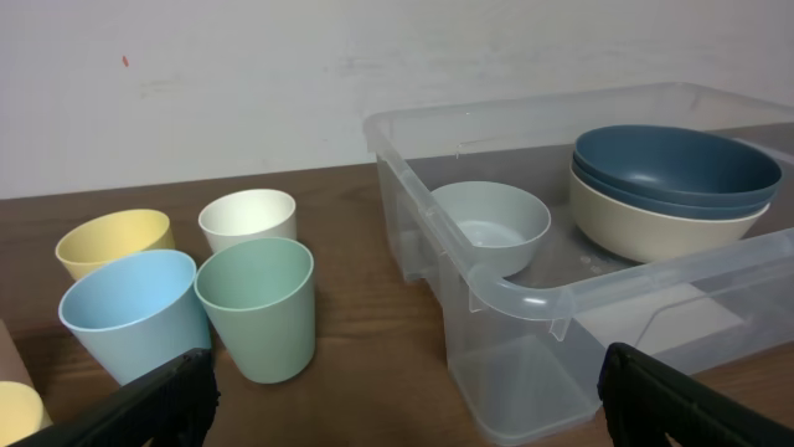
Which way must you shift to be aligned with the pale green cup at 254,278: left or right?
Easy: left.
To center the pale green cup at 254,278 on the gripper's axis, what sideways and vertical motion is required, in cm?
To center the pale green cup at 254,278 on the tool axis, the gripper moves 11.0 cm to the left and 10.1 cm down.
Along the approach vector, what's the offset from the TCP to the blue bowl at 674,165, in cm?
Looks like 33.6 cm.
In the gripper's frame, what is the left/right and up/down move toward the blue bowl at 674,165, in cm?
The sideways and vertical offset from the gripper's axis to the blue bowl at 674,165 is 29.0 cm to the right and 5.8 cm down.
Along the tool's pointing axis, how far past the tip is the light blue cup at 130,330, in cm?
That'd be 10.9 cm.
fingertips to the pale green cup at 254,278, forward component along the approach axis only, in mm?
187 mm in the pointing direction.
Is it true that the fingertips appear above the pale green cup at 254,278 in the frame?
No.
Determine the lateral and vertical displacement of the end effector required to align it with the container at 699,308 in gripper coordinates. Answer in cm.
The alignment correction needed for the container at 699,308 in gripper coordinates is 16.5 cm to the right and 6.5 cm down.
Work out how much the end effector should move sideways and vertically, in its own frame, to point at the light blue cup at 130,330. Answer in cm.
Shift 15.5 cm to the left and 8.5 cm down.
